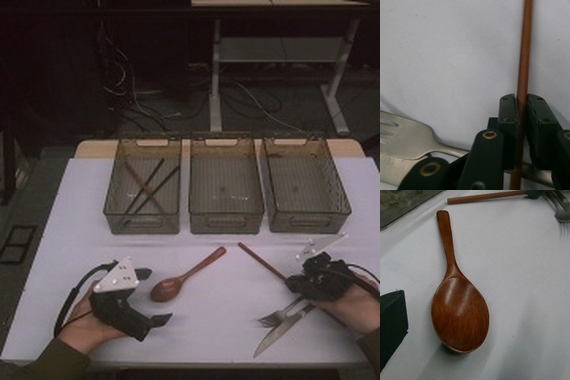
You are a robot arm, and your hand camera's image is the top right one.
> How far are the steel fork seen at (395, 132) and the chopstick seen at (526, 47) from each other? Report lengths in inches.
Looks like 4.0 inches.
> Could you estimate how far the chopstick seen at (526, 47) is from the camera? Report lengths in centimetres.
11.7 centimetres or so.
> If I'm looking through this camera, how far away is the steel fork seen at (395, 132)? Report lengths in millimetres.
The camera is 119 millimetres from the steel fork seen at (395, 132).
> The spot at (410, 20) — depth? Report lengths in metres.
Its depth is about 0.146 metres.
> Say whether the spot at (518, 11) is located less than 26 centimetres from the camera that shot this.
Yes.
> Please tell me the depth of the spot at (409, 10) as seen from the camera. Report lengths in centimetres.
Looks like 14.9 centimetres.
